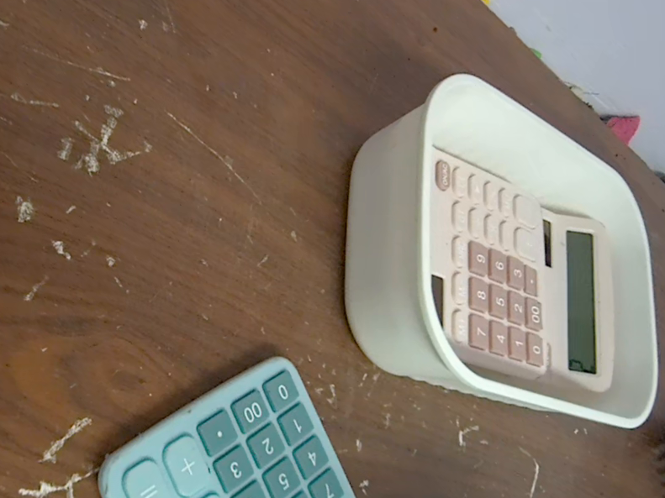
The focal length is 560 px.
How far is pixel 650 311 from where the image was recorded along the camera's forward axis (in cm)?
46.8

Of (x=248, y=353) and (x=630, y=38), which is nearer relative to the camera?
(x=248, y=353)

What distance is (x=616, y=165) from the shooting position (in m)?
0.66

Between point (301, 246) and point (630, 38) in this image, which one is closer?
point (301, 246)

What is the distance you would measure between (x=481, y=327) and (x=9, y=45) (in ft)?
0.98

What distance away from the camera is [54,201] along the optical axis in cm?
23.1

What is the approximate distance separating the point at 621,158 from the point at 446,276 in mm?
374

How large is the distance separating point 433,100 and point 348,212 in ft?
0.25

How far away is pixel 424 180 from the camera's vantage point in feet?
1.03

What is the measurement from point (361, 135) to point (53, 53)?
20.6 centimetres

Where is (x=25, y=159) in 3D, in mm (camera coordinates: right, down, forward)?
(-132, -38, 224)

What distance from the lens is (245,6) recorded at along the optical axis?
34.0cm

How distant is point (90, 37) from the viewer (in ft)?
0.85

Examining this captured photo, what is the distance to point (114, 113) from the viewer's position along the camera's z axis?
26.2cm

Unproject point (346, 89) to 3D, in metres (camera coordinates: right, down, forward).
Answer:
(0.004, -0.095, 0.392)

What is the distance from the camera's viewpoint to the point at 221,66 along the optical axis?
0.32 metres

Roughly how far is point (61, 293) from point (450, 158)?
0.848ft

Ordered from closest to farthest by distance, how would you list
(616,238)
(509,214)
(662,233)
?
1. (509,214)
2. (616,238)
3. (662,233)

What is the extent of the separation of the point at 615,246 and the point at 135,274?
365 millimetres

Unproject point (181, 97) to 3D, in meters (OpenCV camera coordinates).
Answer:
(-0.079, -0.075, 0.293)

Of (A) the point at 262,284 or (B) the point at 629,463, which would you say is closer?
(A) the point at 262,284

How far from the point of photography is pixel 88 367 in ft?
0.75

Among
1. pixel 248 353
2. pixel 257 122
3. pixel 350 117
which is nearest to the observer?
pixel 248 353
